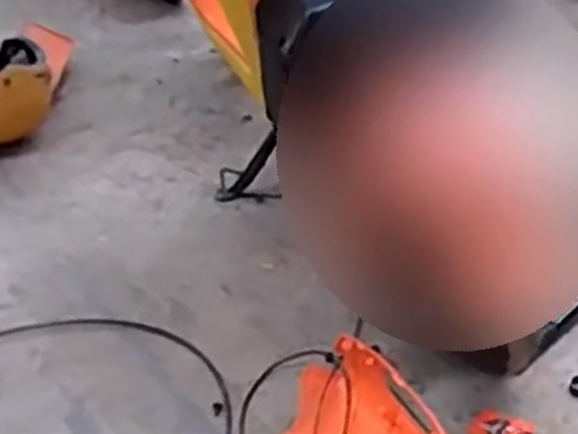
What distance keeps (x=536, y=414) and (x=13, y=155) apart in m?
1.05

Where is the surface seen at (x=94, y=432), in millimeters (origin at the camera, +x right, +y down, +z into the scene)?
(-211, 244, 1125)

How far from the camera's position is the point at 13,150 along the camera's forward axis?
1760mm

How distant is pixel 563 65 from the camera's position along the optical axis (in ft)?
3.06

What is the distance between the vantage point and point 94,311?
137.3 centimetres

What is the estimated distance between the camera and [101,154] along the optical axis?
1.76 m

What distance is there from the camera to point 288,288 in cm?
137.7

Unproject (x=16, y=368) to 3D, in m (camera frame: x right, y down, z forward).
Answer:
(-0.322, 0.188, 1.248)

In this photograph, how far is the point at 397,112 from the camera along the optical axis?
0.99m

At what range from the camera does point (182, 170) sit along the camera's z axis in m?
1.71

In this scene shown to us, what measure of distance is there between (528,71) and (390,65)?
0.470ft

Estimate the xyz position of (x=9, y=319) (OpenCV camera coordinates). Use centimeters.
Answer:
(-35.4, 13.7, 134.1)

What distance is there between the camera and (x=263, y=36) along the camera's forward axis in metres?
1.09

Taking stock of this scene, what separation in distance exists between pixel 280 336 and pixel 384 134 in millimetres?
377

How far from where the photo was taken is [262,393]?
1.17 m
